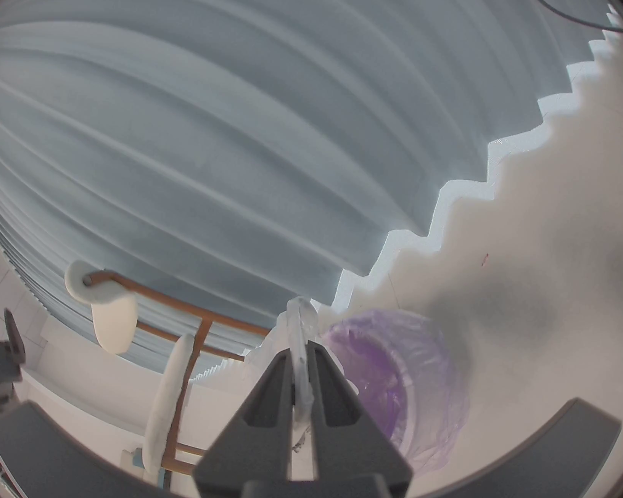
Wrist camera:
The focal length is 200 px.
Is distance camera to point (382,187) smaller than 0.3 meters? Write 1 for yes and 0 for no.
0
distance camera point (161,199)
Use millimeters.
From the viewpoint of this photo, point (161,199) is 437 millimeters away.
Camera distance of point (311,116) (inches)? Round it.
Measured from the camera, point (311,116) is 13 inches away.
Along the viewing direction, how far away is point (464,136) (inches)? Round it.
Measured from the camera, point (464,136) is 13 inches away.
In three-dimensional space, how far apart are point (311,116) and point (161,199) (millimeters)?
A string stretched from point (311,116) to point (161,199) would measure 431 millimeters.
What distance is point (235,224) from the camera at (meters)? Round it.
The distance between the lens and point (235,224) is 0.53 meters.
